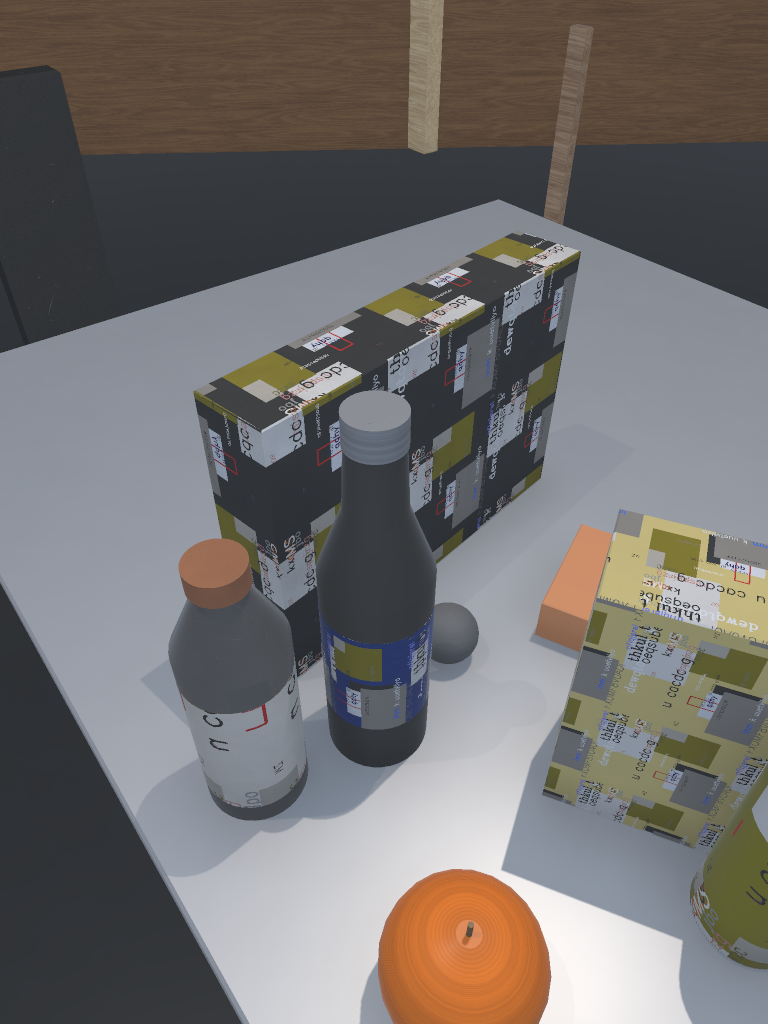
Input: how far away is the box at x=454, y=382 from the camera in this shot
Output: 469 mm
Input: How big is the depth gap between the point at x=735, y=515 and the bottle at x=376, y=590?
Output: 261 mm
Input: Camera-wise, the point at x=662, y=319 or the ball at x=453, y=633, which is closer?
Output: the ball at x=453, y=633
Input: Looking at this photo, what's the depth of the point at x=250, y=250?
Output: 2596 mm
